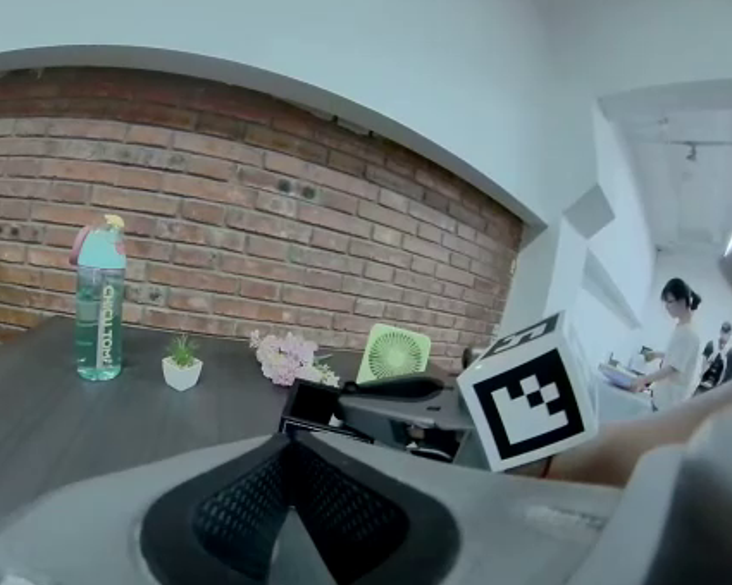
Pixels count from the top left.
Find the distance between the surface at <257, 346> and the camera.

About 0.531 m.

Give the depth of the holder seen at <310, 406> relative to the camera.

About 0.287 m.

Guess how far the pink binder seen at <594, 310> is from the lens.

There isn't a pink binder in this view.

